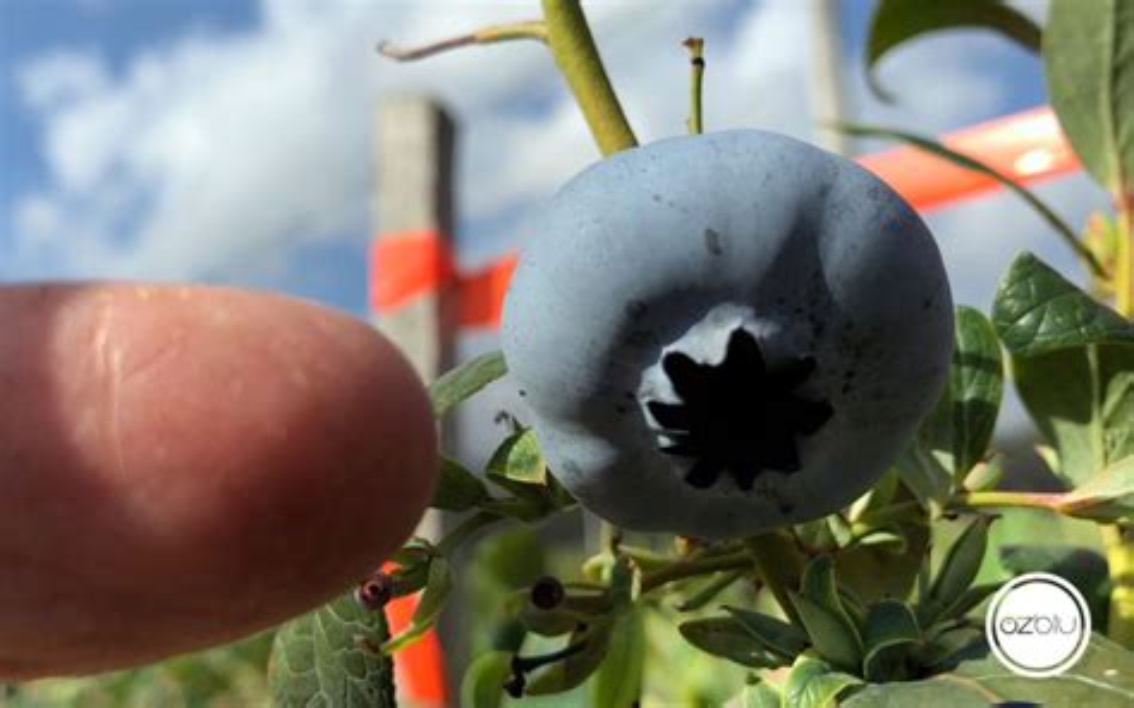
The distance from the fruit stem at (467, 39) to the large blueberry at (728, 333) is 42 millimetres.
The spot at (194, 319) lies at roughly 128 millimetres from the camera.
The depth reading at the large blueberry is 137 millimetres.
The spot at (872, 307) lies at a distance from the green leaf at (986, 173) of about 51 millimetres.
